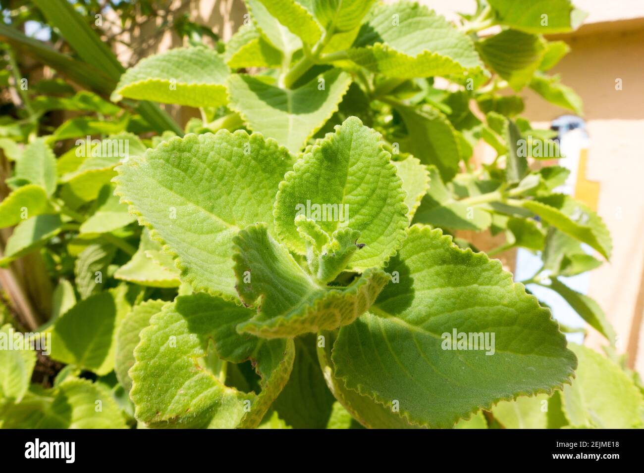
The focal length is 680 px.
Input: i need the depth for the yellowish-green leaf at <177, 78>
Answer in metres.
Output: The camera is separated from the yellowish-green leaf at <177, 78> by 0.313 meters.
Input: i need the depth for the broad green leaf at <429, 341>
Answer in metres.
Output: The camera is separated from the broad green leaf at <429, 341> by 0.245 meters.
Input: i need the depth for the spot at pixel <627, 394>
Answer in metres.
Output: The camera is separated from the spot at pixel <627, 394> by 0.374 meters.
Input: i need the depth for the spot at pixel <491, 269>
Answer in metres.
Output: The camera is separated from the spot at pixel <491, 269> by 0.244 meters.
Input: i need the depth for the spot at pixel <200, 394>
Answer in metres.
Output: The camera is separated from the spot at pixel <200, 394> by 0.250 meters.
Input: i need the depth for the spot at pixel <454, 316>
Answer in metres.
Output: The camera is separated from the spot at pixel <454, 316> by 0.244 meters.
